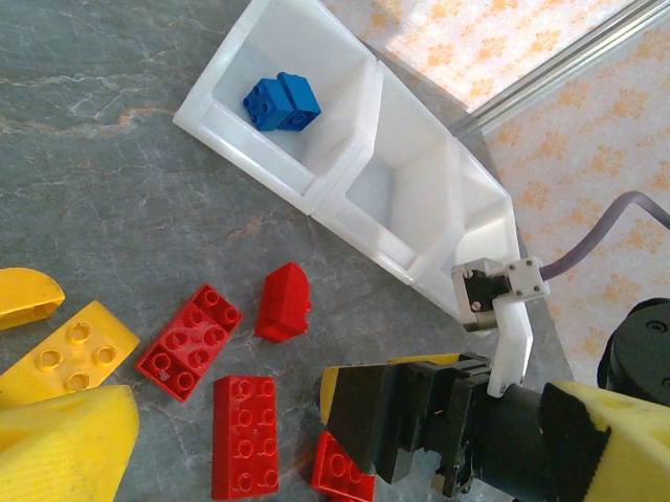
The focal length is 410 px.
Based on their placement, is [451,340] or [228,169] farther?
[451,340]

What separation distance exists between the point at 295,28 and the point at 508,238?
31.6cm

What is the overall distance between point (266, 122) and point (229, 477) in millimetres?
265

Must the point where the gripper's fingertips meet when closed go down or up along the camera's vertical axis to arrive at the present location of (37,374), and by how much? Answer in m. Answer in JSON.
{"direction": "down", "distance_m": 0.019}

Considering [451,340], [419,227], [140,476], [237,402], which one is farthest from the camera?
[451,340]

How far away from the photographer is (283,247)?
0.330 metres

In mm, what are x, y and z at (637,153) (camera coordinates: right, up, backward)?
(492, 158, -653)

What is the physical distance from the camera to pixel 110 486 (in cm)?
8.8

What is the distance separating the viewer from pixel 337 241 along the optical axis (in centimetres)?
37.8

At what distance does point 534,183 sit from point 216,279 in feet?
2.263

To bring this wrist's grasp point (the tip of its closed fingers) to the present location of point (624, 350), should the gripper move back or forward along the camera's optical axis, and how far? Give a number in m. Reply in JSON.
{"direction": "forward", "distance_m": 0.060}

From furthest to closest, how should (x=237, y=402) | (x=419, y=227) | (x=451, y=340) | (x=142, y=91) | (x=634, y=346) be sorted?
(x=451, y=340)
(x=419, y=227)
(x=142, y=91)
(x=237, y=402)
(x=634, y=346)

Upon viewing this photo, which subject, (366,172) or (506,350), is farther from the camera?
(366,172)

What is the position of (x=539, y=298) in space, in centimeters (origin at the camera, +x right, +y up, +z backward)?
(34.0, -7.6, -66.4)

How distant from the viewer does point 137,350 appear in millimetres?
227

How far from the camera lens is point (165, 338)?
223mm

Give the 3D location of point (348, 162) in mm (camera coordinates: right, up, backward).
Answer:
(14, 69, -317)

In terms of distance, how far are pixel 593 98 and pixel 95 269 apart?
2.655ft

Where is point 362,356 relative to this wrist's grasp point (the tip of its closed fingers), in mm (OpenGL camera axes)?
(26, -52, -248)

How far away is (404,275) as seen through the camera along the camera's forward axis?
0.373m

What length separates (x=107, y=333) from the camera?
202 mm

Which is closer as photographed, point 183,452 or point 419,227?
point 183,452

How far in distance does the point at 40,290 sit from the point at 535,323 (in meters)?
0.620

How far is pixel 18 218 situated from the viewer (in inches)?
8.38

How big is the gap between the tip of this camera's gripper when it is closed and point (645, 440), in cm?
5.7

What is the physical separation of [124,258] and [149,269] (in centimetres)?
1.5

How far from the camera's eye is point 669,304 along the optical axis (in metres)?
0.162
